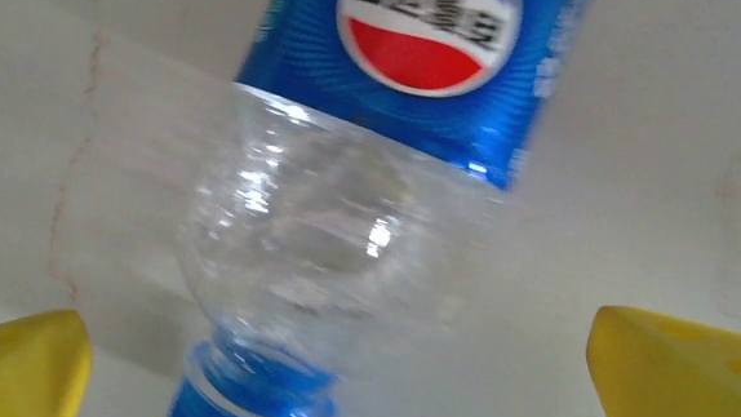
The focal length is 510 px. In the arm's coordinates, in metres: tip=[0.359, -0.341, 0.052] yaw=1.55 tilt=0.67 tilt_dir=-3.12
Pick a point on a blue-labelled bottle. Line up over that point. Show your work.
Blue-labelled bottle: at (418, 18)
Where the gripper would land: (336, 335)
Gap right in the picture ≈ 0.013 m
Gap up in the picture ≈ 0.047 m
Picture right, in the arm's axes = (cos(yaw), sin(yaw)) = (cos(1.55), sin(1.55)) = (0.021, 1.000)
Picture up, in the arm's axes = (-sin(yaw), cos(yaw)) = (-1.000, 0.021)
Move = gap right · picture right + gap up · picture up = 0.013 · (0.021, 1.000) + 0.047 · (-1.000, 0.021) = (-0.047, 0.014) m
Target = tip + move = (0.359, -0.341) + (-0.047, 0.014) = (0.312, -0.327) m
Length of the move = √((-0.047)² + 0.014²) = 0.049 m
Already lined up (within 0.02 m)? 0.049 ≥ 0.02, so no
